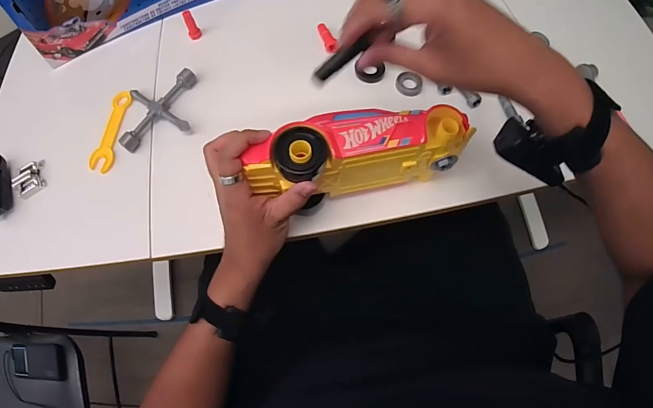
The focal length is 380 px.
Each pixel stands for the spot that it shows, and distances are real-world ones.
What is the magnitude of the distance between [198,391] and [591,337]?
49.3 cm

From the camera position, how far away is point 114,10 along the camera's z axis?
56.1 centimetres

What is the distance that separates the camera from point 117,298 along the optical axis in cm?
109.2

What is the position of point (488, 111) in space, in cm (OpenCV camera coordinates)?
(21.8, -11.9, 46.5)

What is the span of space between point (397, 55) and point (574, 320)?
441 mm

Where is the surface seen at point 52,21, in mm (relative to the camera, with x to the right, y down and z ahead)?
(-468, -314, 474)

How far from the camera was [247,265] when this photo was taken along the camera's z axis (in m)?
0.369

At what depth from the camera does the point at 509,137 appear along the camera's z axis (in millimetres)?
283

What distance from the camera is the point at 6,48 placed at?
978 mm

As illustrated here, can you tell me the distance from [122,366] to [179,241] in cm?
76.7

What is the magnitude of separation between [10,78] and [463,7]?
32.31 inches

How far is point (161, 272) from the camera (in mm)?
1139

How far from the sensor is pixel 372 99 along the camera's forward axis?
1.616 ft

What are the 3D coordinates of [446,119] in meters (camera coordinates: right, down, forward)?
(0.117, -0.081, 0.350)

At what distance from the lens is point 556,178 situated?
291 mm

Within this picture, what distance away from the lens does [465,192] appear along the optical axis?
0.455 m

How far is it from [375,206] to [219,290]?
0.197 meters
